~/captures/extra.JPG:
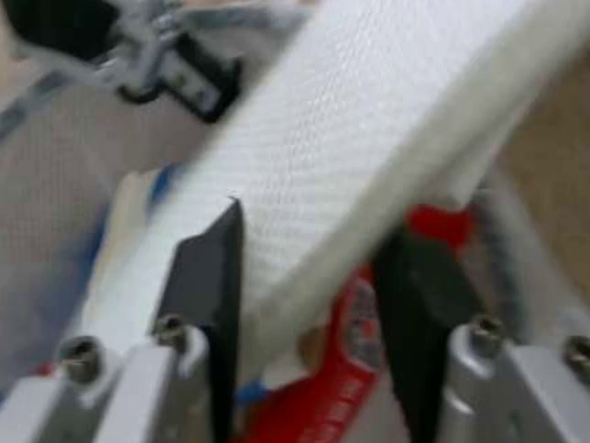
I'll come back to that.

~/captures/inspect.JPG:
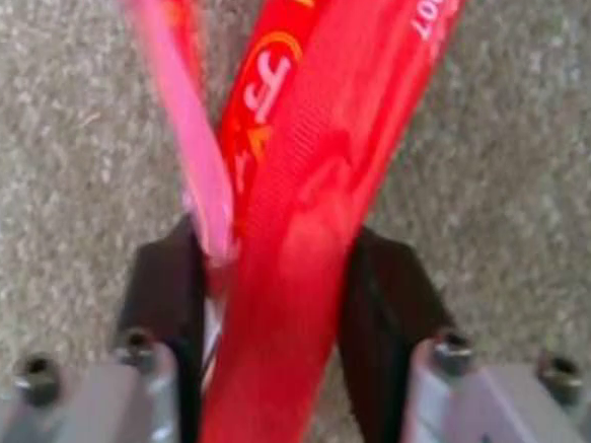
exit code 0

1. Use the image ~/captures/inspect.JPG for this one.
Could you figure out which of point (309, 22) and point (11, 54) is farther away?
point (11, 54)
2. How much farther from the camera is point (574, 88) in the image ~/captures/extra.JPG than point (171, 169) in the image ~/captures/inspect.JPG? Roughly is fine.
60 centimetres
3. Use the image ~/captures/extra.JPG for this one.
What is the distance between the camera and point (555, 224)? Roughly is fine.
62 centimetres
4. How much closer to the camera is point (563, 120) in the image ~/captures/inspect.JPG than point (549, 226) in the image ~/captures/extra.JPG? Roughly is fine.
48 centimetres
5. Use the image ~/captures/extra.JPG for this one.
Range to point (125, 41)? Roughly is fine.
17 centimetres
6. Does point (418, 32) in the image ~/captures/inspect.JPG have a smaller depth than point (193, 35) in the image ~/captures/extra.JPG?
yes
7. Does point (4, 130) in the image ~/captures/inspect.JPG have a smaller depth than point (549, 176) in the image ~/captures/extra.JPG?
yes
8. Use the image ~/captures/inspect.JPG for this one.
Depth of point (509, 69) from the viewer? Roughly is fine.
14 centimetres
